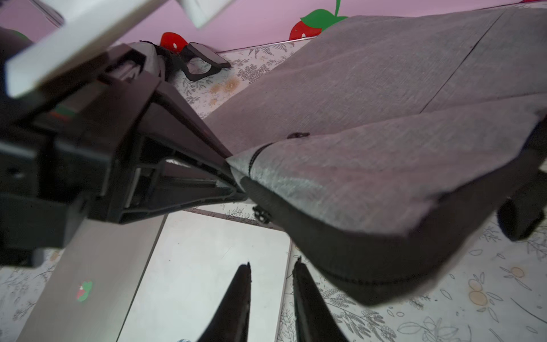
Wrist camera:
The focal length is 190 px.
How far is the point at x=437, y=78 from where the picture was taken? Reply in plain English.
In camera coordinates, the point at x=437, y=78 has a depth of 7.6 inches.
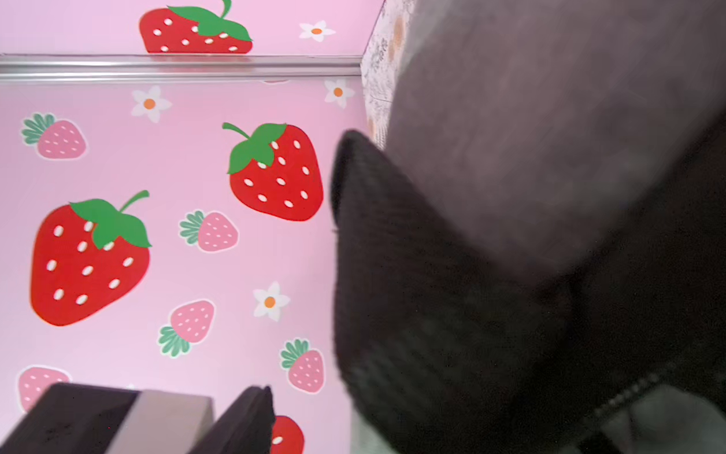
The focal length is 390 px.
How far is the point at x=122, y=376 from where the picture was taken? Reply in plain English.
In camera coordinates, the point at x=122, y=376 has a depth of 27.1 inches.
